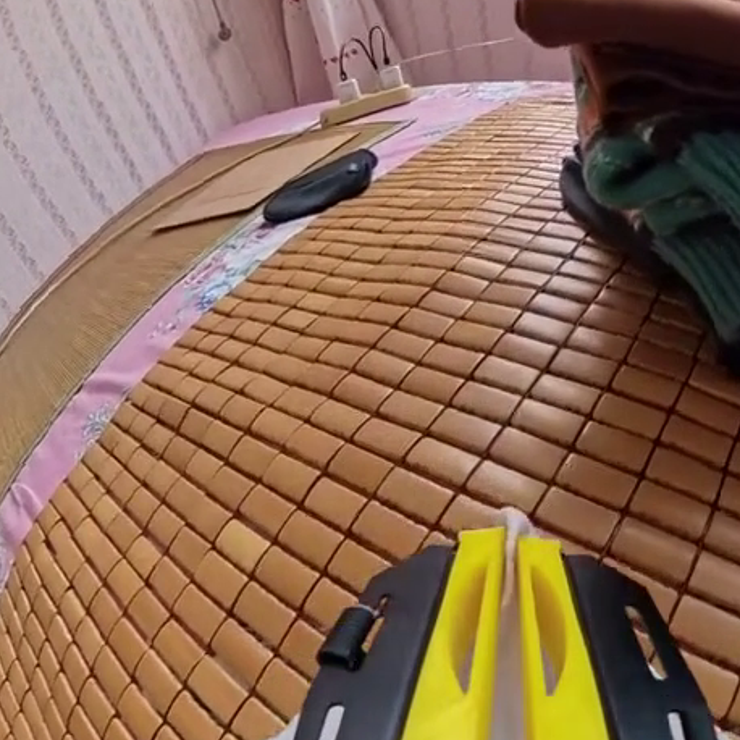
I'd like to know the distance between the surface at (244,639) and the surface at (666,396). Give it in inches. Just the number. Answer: 11.4
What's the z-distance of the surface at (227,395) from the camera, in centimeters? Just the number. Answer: 39.2
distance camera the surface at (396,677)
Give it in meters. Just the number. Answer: 0.067
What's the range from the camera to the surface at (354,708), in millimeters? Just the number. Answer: 63
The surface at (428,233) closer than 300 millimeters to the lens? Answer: No
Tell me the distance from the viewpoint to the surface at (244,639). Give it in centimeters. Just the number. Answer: 22.8
